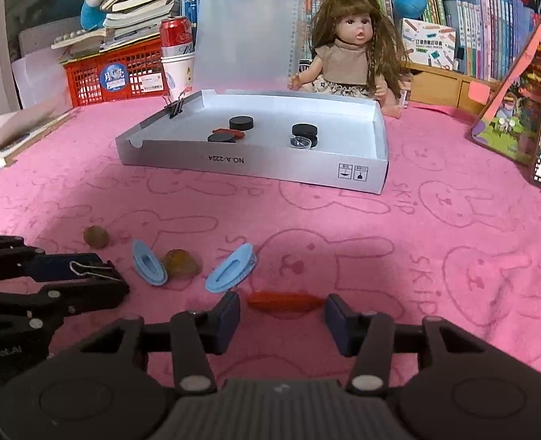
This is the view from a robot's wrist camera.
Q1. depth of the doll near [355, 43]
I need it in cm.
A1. Approx. 43.1 centimeters.

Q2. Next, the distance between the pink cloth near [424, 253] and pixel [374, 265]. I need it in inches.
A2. Approx. 1.8 inches.

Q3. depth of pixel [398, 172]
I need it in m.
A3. Approx. 0.297 meters.

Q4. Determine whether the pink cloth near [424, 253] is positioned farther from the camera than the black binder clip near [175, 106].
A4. No.

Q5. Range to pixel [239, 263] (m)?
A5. Approx. 0.182 meters.

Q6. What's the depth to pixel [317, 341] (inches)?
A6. Approx. 5.9 inches.

